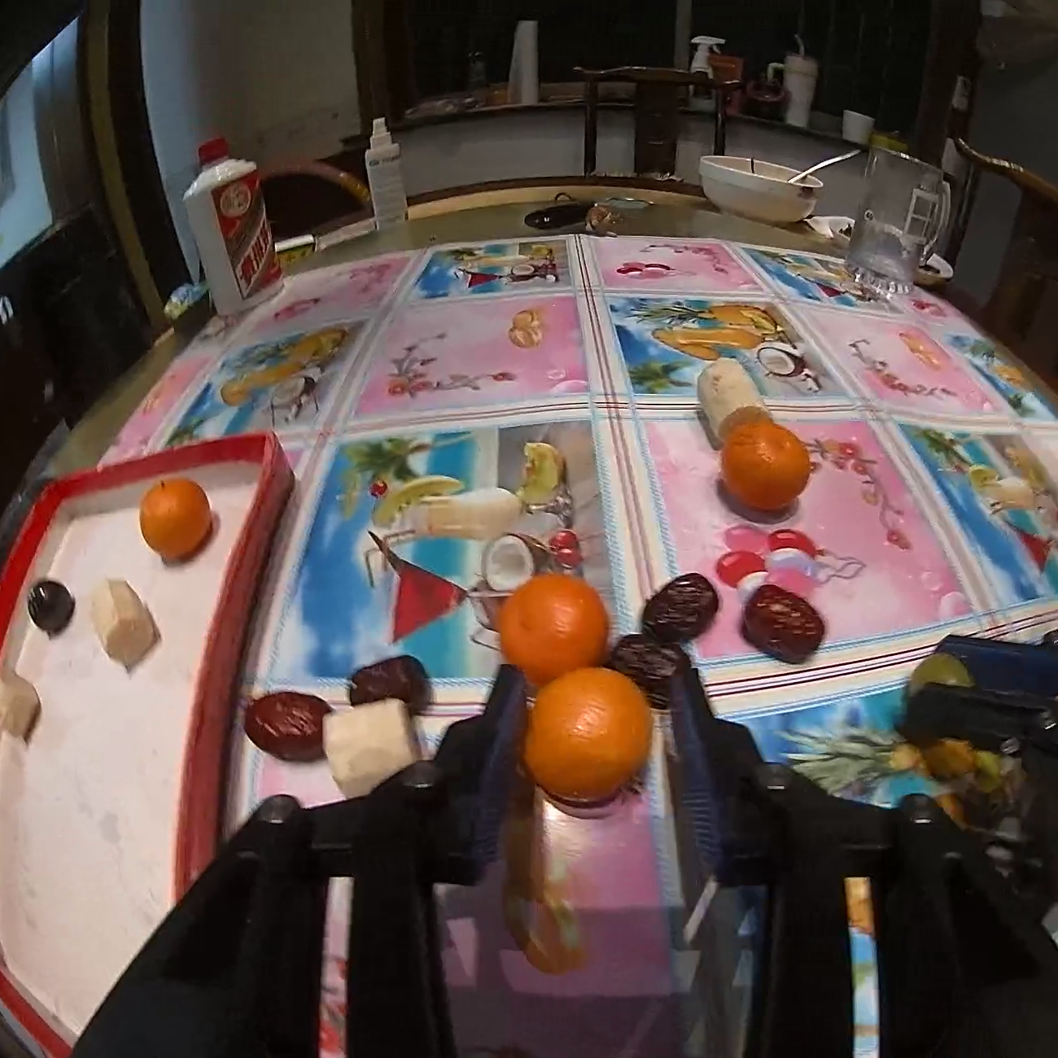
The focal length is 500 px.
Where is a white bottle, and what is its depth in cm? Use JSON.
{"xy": [227, 237], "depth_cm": 28.4}
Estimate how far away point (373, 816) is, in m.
0.07
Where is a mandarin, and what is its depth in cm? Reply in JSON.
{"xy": [765, 461], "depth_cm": 18.0}
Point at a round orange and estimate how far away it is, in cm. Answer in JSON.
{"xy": [588, 721], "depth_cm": 11.3}
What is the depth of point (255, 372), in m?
0.27
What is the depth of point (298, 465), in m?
0.21
